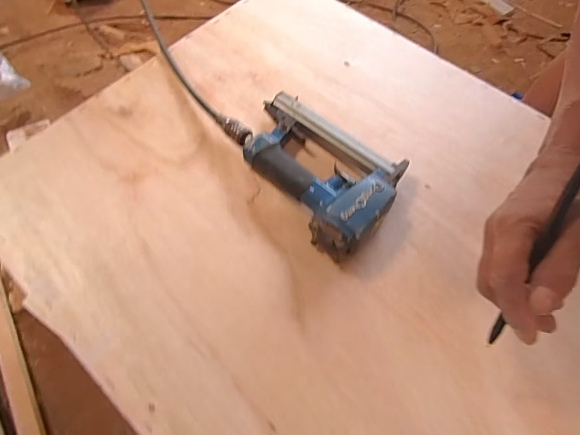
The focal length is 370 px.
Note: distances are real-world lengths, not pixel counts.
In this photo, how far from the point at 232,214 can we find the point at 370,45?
337 millimetres

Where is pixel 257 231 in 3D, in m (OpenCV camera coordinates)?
(-0.036, 0.015, 0.405)

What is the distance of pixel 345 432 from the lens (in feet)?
1.038

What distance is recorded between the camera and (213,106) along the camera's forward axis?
0.485 m

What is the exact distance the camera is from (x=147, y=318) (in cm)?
36.0

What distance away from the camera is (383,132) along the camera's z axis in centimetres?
47.0

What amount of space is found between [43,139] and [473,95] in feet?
1.840

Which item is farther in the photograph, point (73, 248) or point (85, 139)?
point (85, 139)

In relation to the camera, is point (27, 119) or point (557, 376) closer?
point (557, 376)

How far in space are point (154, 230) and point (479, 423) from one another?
0.361 metres

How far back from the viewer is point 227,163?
43.8 cm

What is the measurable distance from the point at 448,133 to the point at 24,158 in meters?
0.522

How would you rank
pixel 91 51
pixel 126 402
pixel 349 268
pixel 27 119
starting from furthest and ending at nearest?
pixel 91 51
pixel 27 119
pixel 349 268
pixel 126 402

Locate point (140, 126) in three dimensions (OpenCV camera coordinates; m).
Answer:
(-0.188, -0.115, 0.464)

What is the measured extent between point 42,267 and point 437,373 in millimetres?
401

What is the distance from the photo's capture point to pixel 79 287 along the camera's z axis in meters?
0.369

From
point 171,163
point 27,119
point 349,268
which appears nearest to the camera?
point 349,268

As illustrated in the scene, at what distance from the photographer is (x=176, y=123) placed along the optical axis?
464mm

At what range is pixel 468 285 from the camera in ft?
1.229

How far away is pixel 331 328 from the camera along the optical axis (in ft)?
1.176

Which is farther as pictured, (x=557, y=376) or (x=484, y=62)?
(x=484, y=62)

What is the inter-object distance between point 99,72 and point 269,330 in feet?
3.089

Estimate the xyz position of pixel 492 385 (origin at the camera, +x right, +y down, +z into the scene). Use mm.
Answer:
(184, 153, 334)
